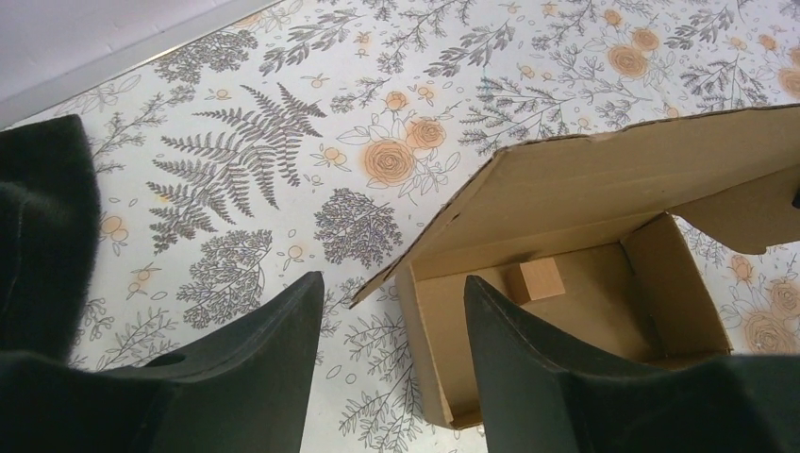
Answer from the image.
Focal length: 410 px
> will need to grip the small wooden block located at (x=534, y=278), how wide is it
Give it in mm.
33 millimeters.
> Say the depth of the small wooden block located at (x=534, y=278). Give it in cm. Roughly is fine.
26 centimeters.
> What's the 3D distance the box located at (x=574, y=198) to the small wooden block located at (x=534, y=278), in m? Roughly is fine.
0.11 meters.
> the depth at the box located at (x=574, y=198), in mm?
165 millimeters.
